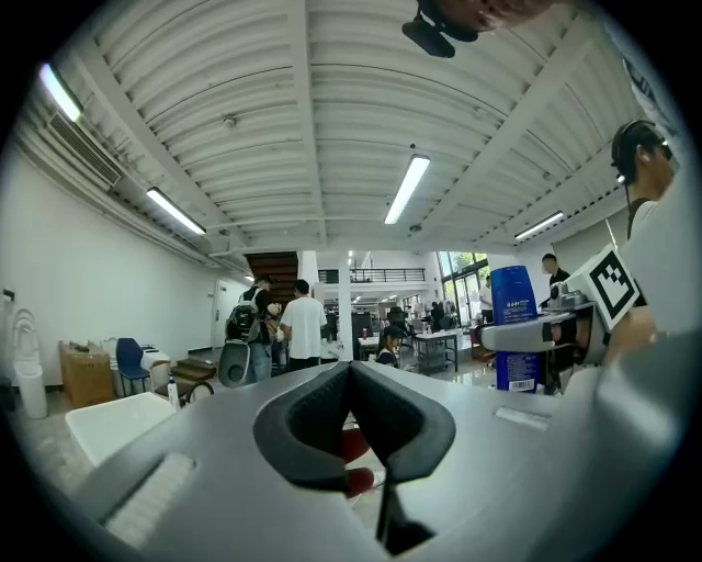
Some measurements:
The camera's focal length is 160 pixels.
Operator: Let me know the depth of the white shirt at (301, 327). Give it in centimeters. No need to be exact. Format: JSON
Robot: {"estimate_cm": 176}
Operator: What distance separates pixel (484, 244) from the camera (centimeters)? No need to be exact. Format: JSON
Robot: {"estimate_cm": 351}
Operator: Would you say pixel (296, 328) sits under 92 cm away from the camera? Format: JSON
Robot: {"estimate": false}
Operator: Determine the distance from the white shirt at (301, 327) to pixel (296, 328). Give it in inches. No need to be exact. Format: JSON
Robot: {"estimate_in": 2}
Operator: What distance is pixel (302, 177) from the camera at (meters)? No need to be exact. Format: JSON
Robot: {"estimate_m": 1.84}
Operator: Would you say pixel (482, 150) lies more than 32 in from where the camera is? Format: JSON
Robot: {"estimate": true}
